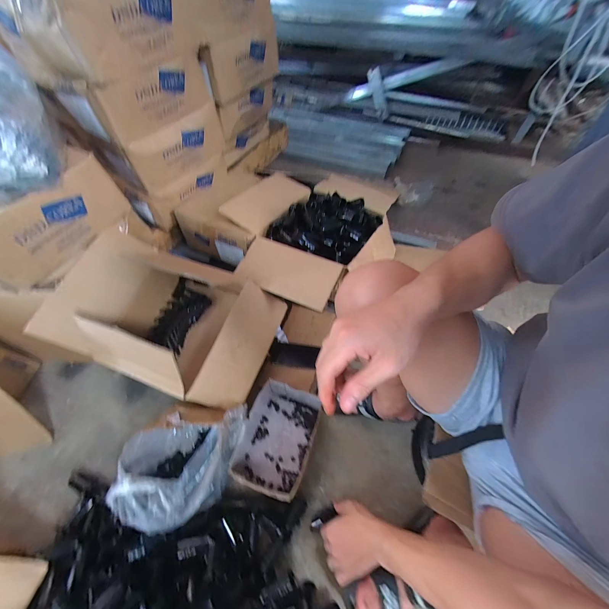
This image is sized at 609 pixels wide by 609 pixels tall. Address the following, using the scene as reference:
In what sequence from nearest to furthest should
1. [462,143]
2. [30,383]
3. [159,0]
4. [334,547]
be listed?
1. [334,547]
2. [159,0]
3. [30,383]
4. [462,143]

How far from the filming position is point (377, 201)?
3.640ft

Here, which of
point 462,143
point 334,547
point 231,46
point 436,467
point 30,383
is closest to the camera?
point 334,547

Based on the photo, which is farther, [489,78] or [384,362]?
[489,78]

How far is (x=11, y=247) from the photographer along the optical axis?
1.727ft

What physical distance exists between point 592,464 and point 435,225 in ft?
3.388

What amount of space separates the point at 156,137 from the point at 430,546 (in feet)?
3.279

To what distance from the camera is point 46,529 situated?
54.4cm

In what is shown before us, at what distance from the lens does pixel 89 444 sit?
634 millimetres

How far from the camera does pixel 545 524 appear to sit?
32.4 cm

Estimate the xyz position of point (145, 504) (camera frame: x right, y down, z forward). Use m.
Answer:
(-0.294, 0.372, 0.482)

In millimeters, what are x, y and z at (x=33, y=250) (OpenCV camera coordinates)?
(-581, -116, 556)

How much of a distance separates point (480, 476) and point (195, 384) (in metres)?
0.558

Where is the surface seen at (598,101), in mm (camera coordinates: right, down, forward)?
(1444, -996, 1274)

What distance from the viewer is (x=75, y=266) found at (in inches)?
24.99

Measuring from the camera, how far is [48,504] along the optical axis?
1.876ft

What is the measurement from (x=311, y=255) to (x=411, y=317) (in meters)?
0.466

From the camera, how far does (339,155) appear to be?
149.2 centimetres

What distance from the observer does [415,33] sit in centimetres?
159.4

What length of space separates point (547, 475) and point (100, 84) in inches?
38.17

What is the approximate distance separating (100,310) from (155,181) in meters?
0.389

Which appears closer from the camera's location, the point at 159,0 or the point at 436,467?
the point at 436,467

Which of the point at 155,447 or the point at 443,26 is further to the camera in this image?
the point at 443,26
